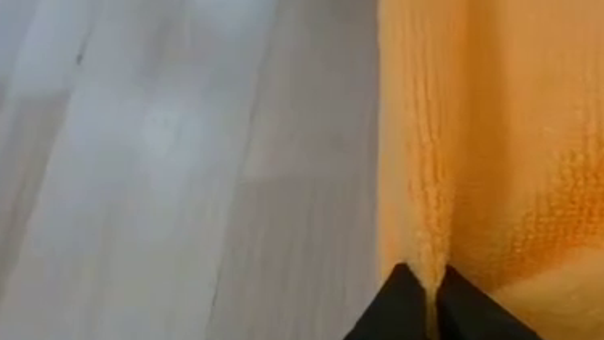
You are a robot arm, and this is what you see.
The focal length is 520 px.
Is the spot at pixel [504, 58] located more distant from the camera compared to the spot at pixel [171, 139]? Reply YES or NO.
NO
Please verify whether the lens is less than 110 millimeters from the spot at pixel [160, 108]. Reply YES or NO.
NO
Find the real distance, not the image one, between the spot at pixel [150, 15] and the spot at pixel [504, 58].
about 144 millimeters
